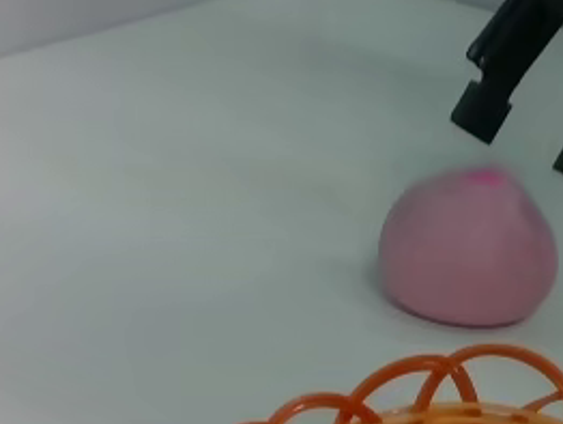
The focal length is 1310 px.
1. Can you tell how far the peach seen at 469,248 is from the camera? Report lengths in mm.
About 425 millimeters
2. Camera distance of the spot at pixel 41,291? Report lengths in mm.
About 434 millimeters
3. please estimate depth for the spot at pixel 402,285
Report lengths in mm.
About 443 millimeters
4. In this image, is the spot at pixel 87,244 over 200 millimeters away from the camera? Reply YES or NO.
YES
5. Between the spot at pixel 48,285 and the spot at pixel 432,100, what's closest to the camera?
The spot at pixel 48,285
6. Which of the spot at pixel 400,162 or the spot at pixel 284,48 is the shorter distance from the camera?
The spot at pixel 400,162
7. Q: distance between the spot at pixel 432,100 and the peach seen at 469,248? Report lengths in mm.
About 249 millimeters
